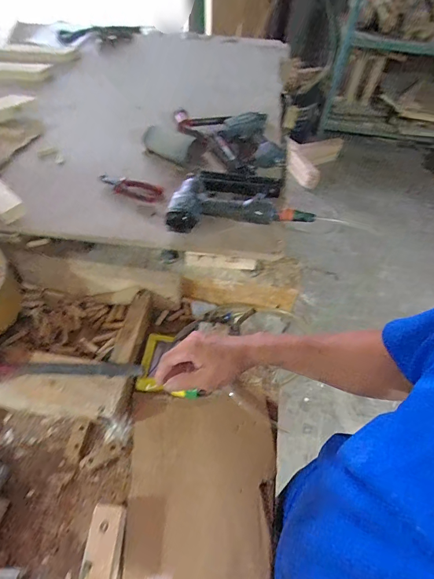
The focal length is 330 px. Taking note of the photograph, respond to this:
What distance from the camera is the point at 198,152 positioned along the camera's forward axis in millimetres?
920

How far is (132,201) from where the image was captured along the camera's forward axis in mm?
788

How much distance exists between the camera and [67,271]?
793mm

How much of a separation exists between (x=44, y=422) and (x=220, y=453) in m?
0.342

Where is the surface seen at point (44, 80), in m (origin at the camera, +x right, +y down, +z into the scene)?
(-0.682, -0.826, 1.305)

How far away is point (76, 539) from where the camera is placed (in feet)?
1.728

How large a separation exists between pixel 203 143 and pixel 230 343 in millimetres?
648

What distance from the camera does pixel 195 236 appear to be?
2.354 feet

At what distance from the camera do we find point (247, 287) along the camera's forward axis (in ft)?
2.462

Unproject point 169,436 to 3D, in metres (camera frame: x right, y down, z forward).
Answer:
(-0.089, 0.274, 0.618)

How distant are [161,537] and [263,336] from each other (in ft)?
1.195

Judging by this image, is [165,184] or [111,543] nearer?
[111,543]

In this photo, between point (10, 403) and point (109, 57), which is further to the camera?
point (109, 57)

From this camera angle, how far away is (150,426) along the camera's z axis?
0.628 m

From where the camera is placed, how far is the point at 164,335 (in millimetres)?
742

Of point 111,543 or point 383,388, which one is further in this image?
point 111,543

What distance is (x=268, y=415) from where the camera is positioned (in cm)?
65.1

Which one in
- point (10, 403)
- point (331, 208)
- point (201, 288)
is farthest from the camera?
point (331, 208)

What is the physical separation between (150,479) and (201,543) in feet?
0.411

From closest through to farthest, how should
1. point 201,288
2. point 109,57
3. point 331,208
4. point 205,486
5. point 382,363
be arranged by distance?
point 382,363 → point 205,486 → point 201,288 → point 109,57 → point 331,208

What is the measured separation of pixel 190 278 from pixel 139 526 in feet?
1.544

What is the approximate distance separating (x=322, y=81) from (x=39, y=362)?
8.806ft

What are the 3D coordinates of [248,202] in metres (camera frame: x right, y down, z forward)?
(0.067, -0.185, 0.701)
